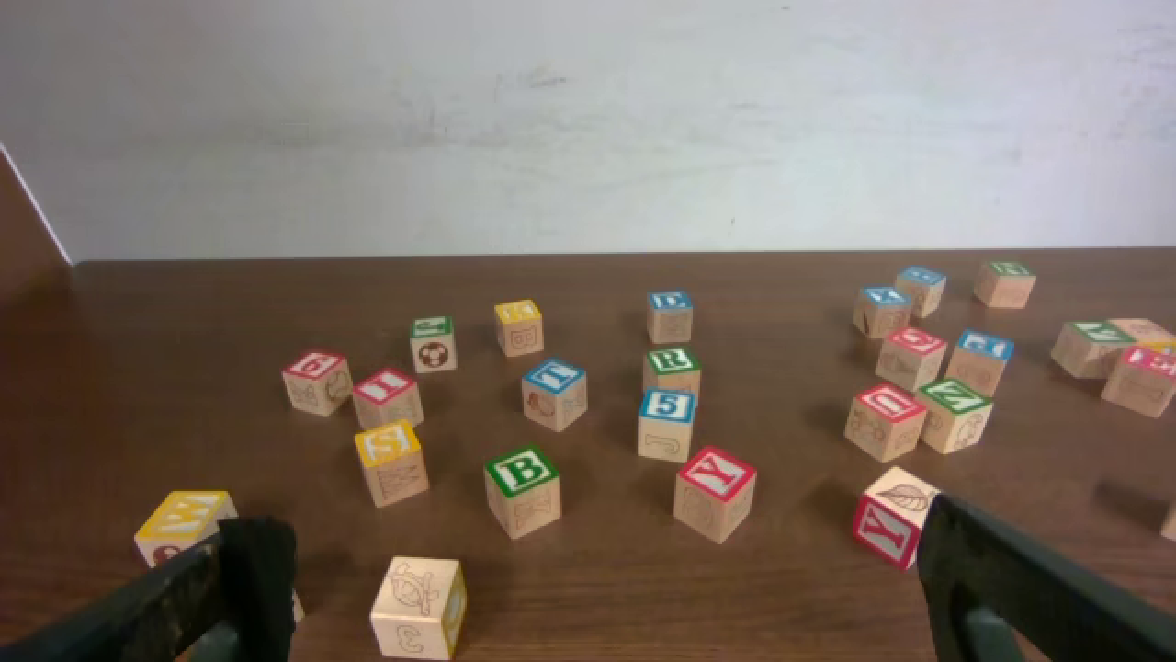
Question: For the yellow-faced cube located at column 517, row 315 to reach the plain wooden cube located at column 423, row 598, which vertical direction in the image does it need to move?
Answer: down

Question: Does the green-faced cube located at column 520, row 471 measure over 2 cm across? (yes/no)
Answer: yes

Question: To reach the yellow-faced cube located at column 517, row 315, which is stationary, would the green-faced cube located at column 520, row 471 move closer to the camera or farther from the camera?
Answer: farther

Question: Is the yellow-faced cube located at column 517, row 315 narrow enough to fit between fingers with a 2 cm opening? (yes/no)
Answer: no

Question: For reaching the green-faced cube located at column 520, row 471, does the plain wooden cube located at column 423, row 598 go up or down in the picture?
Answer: up

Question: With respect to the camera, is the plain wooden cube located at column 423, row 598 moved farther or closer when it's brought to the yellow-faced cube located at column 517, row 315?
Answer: farther

